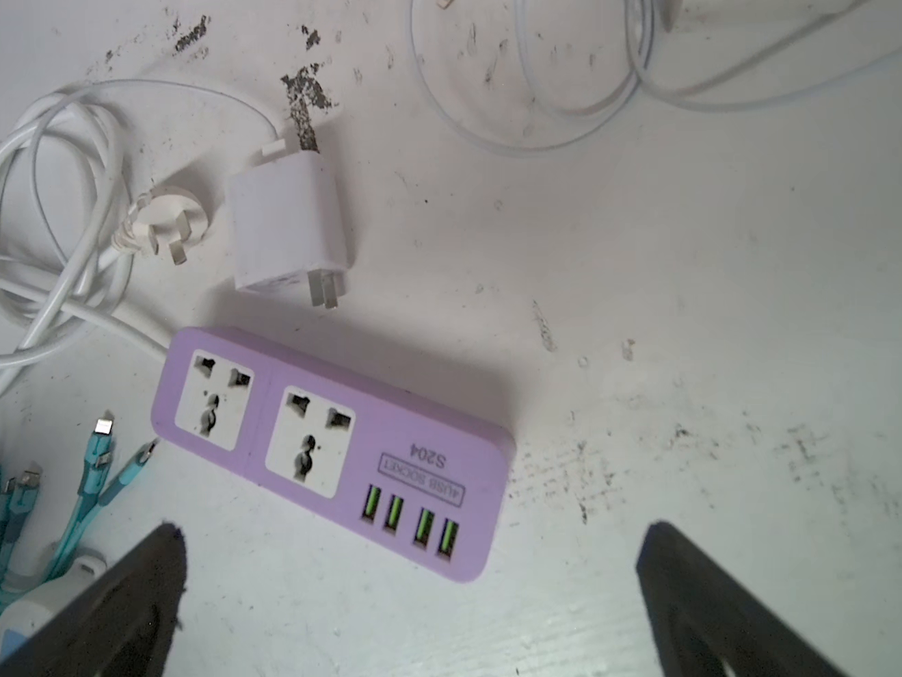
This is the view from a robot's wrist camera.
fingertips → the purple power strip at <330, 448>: 9.5 centimetres
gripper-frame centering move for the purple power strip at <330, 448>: left: 3.2 centimetres and down: 5.0 centimetres
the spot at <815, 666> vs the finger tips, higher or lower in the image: lower
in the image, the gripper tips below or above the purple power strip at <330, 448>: below
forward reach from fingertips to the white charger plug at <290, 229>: 13.0 centimetres
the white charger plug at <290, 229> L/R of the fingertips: left
